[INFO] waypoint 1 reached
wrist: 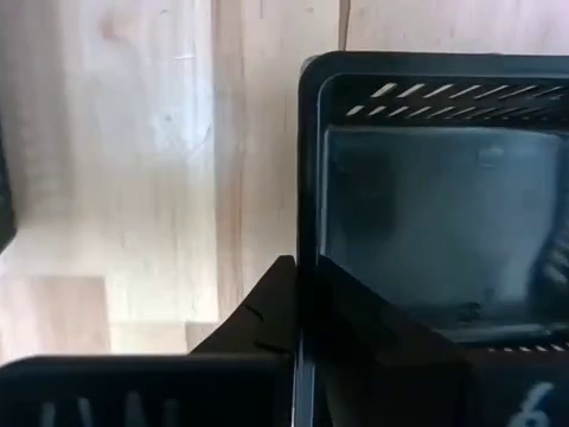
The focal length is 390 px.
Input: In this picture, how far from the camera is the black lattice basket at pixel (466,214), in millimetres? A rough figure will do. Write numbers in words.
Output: One hundred fifty-six millimetres
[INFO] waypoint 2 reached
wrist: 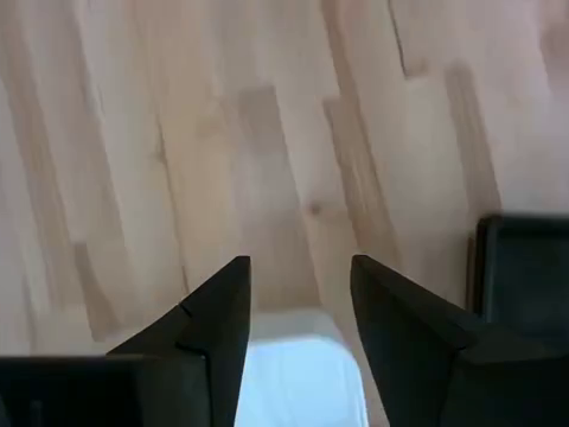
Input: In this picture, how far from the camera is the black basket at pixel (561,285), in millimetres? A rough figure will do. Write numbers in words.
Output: Two hundred fifty-seven millimetres
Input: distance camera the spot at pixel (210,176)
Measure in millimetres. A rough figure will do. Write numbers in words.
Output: Two hundred eighty-seven millimetres
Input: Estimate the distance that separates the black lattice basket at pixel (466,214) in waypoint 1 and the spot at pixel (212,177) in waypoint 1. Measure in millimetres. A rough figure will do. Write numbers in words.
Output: One hundred two millimetres
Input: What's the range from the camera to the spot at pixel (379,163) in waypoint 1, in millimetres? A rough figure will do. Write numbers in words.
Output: One hundred forty-eight millimetres
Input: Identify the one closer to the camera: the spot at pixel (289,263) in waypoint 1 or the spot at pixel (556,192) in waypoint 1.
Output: The spot at pixel (289,263) in waypoint 1
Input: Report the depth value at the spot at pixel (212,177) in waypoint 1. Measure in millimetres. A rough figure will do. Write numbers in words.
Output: One hundred fifty-one millimetres
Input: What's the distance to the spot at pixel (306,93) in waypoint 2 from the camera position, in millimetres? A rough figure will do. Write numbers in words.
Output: Two hundred seventy-four millimetres
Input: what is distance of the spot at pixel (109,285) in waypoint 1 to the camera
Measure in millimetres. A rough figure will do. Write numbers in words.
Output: One hundred sixty-one millimetres
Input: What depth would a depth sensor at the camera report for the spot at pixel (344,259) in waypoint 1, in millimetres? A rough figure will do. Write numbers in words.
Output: One hundred fifty-four millimetres
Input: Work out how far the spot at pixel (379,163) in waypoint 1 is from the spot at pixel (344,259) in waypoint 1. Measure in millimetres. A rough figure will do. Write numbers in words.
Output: Forty millimetres
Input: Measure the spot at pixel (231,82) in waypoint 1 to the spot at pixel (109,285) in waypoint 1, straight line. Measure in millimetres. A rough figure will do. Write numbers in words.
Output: Ninety-seven millimetres
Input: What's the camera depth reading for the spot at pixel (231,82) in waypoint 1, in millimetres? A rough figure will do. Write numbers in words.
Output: One hundred forty-two millimetres
